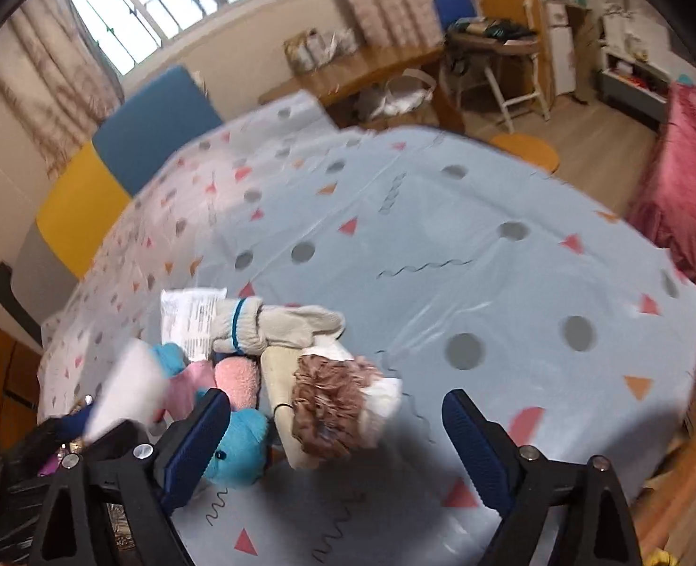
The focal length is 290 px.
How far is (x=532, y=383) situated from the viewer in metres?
0.18

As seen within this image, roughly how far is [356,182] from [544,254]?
0.851 ft

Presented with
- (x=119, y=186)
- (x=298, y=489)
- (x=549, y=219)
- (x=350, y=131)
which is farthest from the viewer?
(x=119, y=186)

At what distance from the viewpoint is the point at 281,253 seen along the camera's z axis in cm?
35.8

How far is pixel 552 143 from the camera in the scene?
3.384 ft

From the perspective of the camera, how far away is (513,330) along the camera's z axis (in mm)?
205

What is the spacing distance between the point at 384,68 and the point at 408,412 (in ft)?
2.75

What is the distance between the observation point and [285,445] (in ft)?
0.57

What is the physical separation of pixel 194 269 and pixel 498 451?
16.25 inches

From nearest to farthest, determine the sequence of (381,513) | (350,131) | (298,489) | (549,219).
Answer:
(381,513) → (298,489) → (549,219) → (350,131)

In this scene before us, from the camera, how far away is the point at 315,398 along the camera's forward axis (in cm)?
17.1

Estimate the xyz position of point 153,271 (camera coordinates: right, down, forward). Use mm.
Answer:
(-377, -29, 472)

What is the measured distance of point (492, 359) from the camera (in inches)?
7.83

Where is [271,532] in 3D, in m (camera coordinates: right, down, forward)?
(-0.063, 0.207, 0.169)

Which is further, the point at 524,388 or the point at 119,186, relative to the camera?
the point at 119,186

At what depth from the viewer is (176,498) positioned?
0.174ft

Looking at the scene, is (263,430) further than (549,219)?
No

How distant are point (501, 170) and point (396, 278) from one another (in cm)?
20.6

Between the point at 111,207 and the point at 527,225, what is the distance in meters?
1.07

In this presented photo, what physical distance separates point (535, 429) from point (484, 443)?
13.5 centimetres

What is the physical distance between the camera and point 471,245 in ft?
0.86

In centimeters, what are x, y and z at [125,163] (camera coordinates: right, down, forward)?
(-69.3, -40.1, 65.8)
